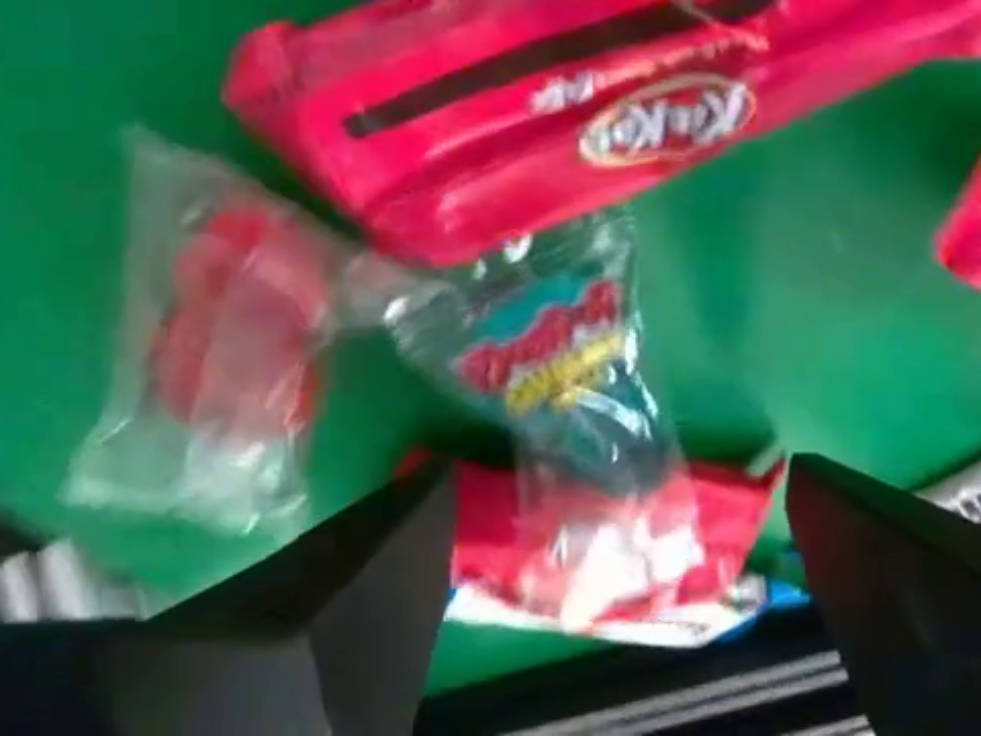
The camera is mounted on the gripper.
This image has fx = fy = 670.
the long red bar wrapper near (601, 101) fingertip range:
6.0 cm
